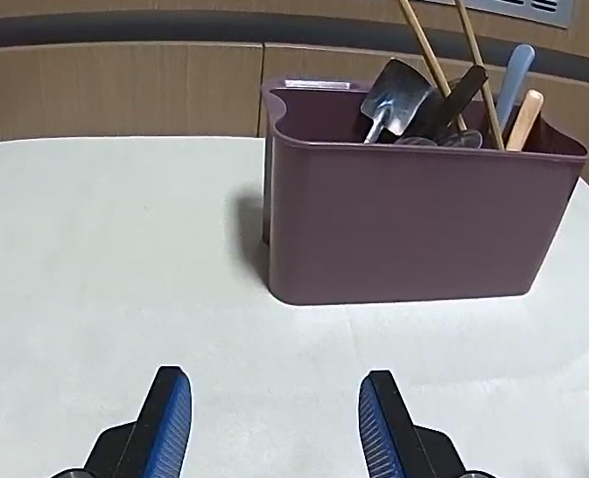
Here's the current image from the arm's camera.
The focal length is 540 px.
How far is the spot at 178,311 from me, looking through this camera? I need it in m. I'd estimate 0.298 m.
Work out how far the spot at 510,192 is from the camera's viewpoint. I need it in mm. About 282 mm from the camera.
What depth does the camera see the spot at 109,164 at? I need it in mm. Roughly 425 mm.
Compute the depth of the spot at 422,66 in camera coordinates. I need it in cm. Roughly 46.3 cm from the viewpoint.
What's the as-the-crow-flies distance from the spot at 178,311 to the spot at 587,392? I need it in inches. About 9.5 in, straight-line.
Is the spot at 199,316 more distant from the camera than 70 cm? No.
